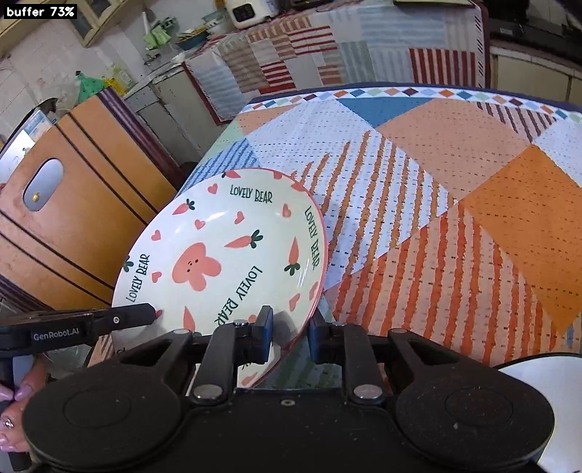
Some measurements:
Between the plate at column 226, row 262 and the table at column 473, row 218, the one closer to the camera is the table.
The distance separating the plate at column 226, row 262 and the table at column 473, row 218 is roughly 7.7 inches.
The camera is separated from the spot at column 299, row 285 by 6.7 inches.
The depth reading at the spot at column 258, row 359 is 3.9 inches.
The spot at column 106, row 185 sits 15.4 inches from the camera.
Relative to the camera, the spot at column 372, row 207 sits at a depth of 7.9 inches.
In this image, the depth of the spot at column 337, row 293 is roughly 6.9 inches.
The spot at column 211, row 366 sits 2.7 inches from the camera.
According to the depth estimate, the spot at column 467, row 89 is 9.0 inches from the camera.
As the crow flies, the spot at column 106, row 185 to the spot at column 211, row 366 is 18.3 inches.
